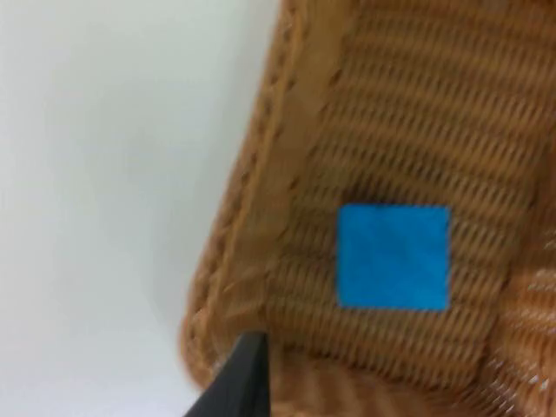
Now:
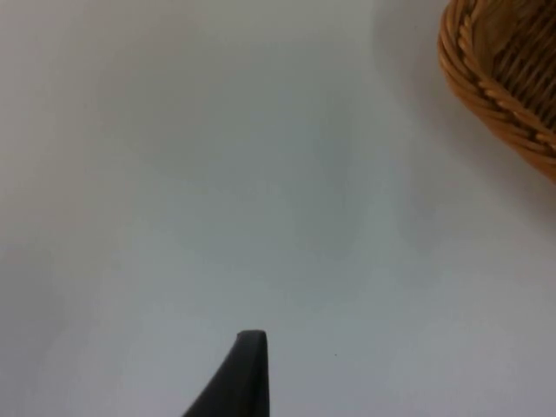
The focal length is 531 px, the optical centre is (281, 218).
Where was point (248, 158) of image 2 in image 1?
out of view
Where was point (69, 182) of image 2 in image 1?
out of view
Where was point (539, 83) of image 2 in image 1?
[304, 314]
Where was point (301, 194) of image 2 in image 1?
out of view
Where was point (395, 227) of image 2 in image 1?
out of view
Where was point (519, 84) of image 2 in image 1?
[288, 320]
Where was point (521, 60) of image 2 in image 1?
[282, 299]
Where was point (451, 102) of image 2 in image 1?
hidden
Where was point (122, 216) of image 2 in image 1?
out of view
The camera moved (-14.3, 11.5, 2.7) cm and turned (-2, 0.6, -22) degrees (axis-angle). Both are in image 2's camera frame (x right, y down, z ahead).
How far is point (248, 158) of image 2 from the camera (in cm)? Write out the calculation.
Match in image 1: out of view, so can't triangulate
Depth ≈ 29.6 cm
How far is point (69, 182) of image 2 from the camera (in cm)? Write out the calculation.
Match in image 1: out of view, so can't triangulate
Depth ≈ 29.8 cm
